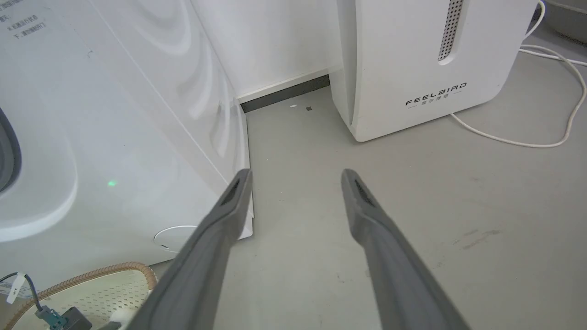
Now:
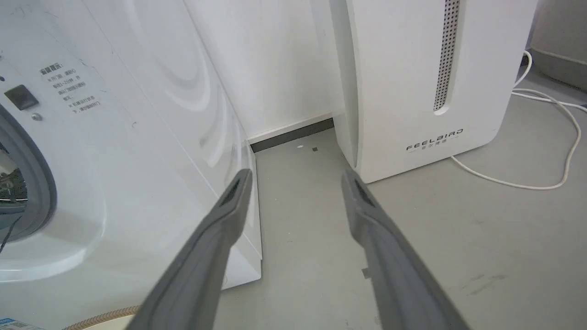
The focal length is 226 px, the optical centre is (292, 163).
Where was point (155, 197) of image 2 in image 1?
[128, 147]
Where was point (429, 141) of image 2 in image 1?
[430, 95]
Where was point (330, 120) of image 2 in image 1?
[326, 77]
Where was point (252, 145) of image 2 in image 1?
[242, 105]
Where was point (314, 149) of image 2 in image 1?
[308, 108]
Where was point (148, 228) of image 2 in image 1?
[125, 182]
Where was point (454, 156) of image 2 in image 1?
[454, 114]
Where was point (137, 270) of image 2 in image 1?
[121, 228]
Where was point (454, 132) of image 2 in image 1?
[457, 86]
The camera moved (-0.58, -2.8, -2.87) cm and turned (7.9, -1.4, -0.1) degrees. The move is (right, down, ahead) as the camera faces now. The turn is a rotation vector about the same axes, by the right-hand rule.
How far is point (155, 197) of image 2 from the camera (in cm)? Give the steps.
In image 1: (128, 147)
Lens distortion: small
Corrected for the turn = (128, 147) rotated by (-7.9, 1.4, 0.1) degrees = (136, 178)
Parallax in x = 136 - 155 = -19 px
Pixels from centre = 136 - 292 = -156 px
Depth = (focal length * move right - pixels from centre * move ahead) / parallax = (226 * (-0.58) - (-156) * (-2.87)) / (-19) = (-131.08 - 447.72) / (-19) = -578.8 / (-19) = 30.5 cm
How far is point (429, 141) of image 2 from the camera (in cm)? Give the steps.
In image 1: (430, 95)
Lens distortion: small
Corrected for the turn = (430, 95) rotated by (-7.9, 1.4, 0.1) degrees = (433, 127)
Parallax in y = 127 - 141 = -14 px
Pixels from centre = 127 - 163 = -36 px
Depth = (focal length * move down - pixels from centre * move ahead) / parallax = (226 * (-2.8) - (-36) * (-2.87)) / (-14) = (-632.8 - 103.32) / (-14) = -736.12 / (-14) = 52.6 cm
